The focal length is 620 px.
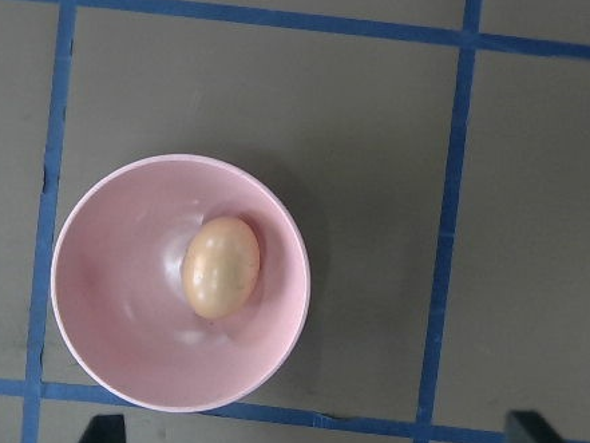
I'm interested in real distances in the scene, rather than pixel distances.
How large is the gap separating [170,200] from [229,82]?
0.08 m

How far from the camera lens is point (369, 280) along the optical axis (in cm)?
37.7

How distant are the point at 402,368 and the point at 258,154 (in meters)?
0.16

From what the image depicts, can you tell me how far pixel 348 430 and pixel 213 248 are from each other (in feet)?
0.47

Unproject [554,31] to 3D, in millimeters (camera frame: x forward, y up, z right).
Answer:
(368, 112, 153)

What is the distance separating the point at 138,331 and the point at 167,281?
3.3cm

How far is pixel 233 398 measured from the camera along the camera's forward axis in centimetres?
32.3

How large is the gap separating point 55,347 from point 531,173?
1.003ft

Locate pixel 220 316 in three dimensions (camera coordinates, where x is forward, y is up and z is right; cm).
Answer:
(34.4, -5.3, -4.2)

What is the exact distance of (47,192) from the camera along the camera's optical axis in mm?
366

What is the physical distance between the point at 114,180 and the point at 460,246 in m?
0.20

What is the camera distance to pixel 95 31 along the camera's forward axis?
0.36 metres

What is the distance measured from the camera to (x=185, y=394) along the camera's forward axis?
1.091 ft

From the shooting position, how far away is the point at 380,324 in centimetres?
37.9

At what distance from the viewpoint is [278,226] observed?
33.2cm

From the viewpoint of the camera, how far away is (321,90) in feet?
1.20

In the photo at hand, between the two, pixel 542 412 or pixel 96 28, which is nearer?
pixel 96 28

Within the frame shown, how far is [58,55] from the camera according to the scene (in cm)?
35.9

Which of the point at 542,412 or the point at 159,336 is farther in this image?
the point at 542,412

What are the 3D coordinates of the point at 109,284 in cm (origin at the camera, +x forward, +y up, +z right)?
(35.3, -3.6, -10.7)
